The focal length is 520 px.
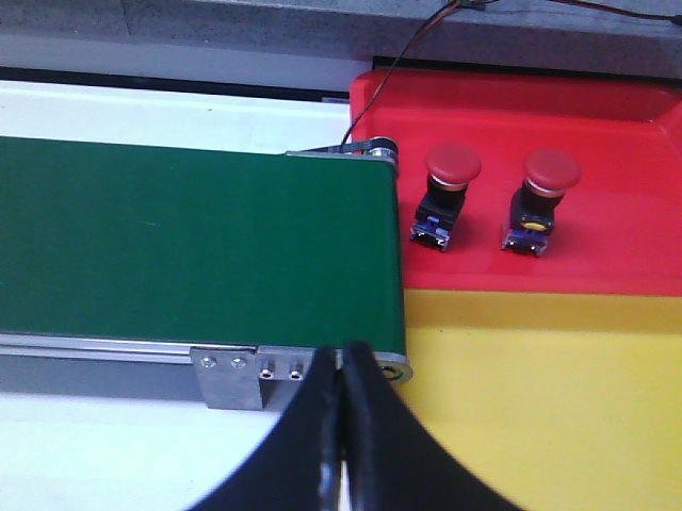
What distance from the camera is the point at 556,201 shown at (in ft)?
1.186

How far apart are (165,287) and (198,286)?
0.018 m

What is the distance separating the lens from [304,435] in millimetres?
78

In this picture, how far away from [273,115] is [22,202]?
244 mm

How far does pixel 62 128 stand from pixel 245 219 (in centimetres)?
25.7

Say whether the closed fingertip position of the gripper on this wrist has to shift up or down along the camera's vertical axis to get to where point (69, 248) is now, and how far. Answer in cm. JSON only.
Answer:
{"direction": "up", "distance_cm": 2.9}

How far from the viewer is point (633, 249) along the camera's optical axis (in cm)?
41.2

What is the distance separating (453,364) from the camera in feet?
1.115

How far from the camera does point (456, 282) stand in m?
0.346

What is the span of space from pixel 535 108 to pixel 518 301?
24.8cm

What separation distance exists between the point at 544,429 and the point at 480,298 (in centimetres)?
8.6

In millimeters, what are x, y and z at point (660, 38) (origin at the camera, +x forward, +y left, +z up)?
(448, -273, 173)

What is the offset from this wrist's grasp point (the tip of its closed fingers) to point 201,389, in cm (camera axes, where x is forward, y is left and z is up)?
(18.0, 7.9, -5.0)

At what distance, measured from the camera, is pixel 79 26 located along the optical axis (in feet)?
1.516

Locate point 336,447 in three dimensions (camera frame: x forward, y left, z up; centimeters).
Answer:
(7.7, 0.0, -3.0)

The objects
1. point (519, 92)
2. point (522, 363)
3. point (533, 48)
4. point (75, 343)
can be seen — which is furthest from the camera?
point (519, 92)

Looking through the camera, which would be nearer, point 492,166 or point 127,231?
point 127,231

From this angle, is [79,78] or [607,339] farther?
[79,78]

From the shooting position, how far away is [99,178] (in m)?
0.337

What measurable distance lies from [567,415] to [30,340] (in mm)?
304

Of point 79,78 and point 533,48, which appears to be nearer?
point 533,48

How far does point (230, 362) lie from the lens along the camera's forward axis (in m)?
0.272

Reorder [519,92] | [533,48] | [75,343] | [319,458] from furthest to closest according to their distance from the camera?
[519,92] → [533,48] → [75,343] → [319,458]

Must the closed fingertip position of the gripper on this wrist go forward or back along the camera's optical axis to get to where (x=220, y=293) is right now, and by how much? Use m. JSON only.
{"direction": "forward", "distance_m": 0.170}

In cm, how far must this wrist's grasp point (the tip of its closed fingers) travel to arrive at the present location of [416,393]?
22.3

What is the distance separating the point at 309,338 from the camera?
27.2cm

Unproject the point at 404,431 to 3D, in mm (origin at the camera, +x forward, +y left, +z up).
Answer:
(78, -10, -28)
